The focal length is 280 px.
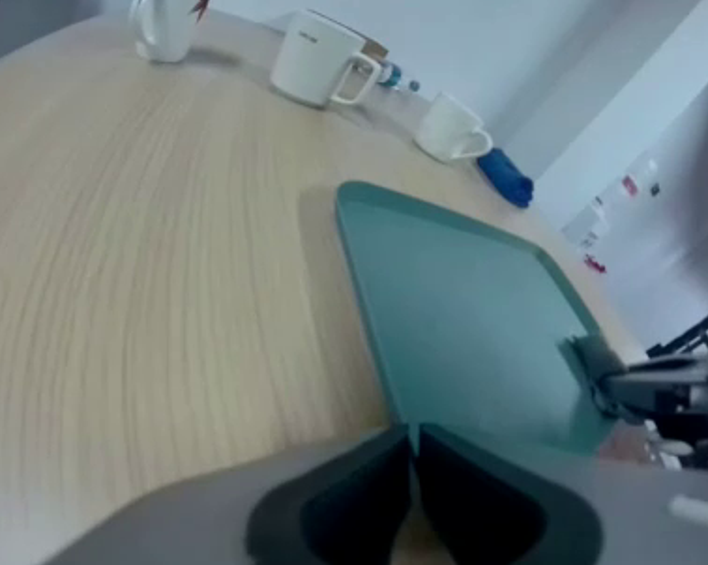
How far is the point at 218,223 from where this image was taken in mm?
148

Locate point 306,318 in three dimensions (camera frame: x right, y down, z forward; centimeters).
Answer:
(-2.3, 1.8, 13.6)

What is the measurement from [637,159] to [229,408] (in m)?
2.075

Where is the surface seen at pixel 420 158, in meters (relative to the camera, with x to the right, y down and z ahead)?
(0.093, -0.183, 0.383)

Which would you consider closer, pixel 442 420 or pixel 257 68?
pixel 442 420

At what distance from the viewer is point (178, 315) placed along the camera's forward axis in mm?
109

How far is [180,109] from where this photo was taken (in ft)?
0.657

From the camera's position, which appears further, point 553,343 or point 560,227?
point 560,227

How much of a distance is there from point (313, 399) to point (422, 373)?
62mm

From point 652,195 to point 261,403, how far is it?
11.021 ft

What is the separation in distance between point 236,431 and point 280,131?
247 mm

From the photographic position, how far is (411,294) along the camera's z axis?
0.592ft

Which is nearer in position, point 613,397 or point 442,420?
point 442,420

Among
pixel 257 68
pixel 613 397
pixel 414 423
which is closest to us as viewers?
pixel 414 423

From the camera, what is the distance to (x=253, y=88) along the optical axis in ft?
0.939

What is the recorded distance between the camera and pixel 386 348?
0.144 metres

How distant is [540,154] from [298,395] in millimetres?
1280

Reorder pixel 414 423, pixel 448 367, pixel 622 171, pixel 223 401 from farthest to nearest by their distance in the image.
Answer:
pixel 622 171 → pixel 448 367 → pixel 414 423 → pixel 223 401

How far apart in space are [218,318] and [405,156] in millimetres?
330

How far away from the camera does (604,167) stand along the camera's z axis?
36.51 inches

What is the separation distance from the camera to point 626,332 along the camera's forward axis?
1.356 feet

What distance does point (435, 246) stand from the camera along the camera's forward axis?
235 millimetres

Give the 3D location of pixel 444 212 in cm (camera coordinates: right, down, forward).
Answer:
(8.8, -7.0, 26.1)
